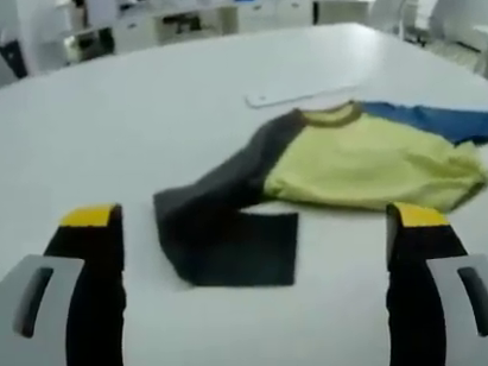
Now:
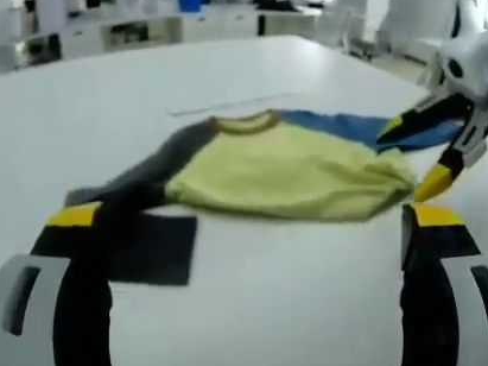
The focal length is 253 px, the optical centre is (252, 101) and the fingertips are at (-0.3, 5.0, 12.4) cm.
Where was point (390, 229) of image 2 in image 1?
[469, 221]
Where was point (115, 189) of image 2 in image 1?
[212, 189]
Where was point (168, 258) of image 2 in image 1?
[273, 258]
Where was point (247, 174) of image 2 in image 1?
[342, 168]
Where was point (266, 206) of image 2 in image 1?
[366, 200]
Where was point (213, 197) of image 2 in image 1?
[313, 193]
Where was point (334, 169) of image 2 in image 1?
[418, 162]
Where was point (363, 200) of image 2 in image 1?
[449, 193]
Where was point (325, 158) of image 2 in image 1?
[410, 151]
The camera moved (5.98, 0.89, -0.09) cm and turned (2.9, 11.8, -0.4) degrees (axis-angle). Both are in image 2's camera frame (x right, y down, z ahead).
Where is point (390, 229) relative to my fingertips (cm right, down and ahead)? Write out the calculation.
Match in image 1: (469, 221)
Lens distortion: too large to triangulate
Depth ≈ 24.1 cm
Right of the camera ≈ 16.5 cm
Down from the camera ≈ 15.5 cm
From the fingertips = (right, down, depth) - fingertips = (16.5, 15.5, 24.1) - (-0.3, 5.0, 12.4) = (16.8, 10.5, 11.7) cm
Is that point where the fingertips would close? no
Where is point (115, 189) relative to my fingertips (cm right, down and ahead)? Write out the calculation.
Match in image 1: (212, 189)
Lens distortion: too large to triangulate
Depth ≈ 24.5 cm
Right of the camera ≈ -15.6 cm
Down from the camera ≈ 10.1 cm
From the fingertips = (right, down, depth) - fingertips = (-15.6, 10.1, 24.5) - (-0.3, 5.0, 12.4) = (-15.3, 5.1, 12.1) cm
Is that point where the fingertips would close? no
